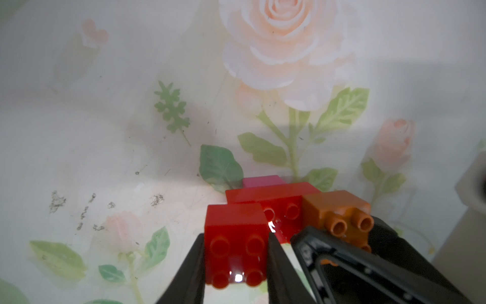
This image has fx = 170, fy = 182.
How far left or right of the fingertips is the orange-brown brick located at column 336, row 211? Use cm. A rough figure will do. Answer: 6 centimeters to the right, more or less.
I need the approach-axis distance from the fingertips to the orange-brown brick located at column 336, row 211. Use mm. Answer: Around 8 millimeters forward.
